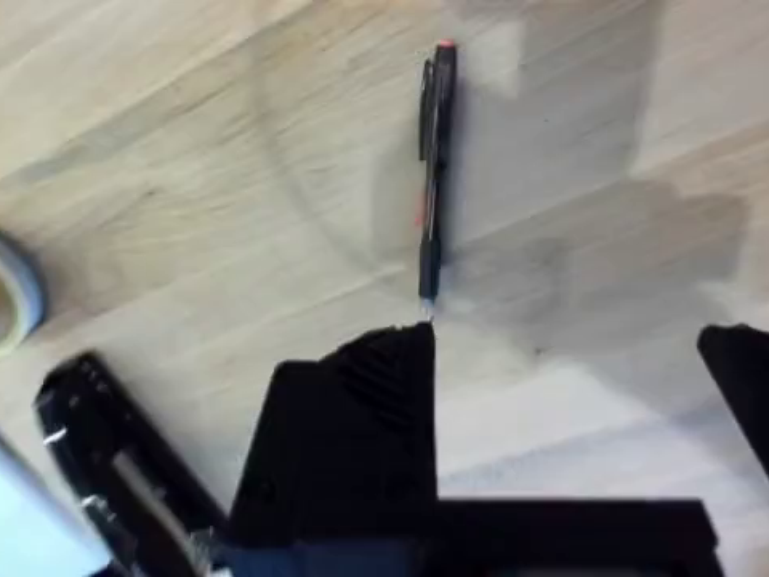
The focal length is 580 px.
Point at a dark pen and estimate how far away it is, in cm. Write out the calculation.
Position in the image: (433, 169)
Opposite edges: (421, 301), (442, 41)
Size in pixels = √((442 - 421)² + (301 - 41)²) = 261 px
Real size ≈ 12.9 cm
Distance from the camera = focal length × real size / size in pixels = 580 × 12.9 / 261 = 28.7 cm
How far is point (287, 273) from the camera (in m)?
0.331
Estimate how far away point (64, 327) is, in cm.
36.6
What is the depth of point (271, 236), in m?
0.323
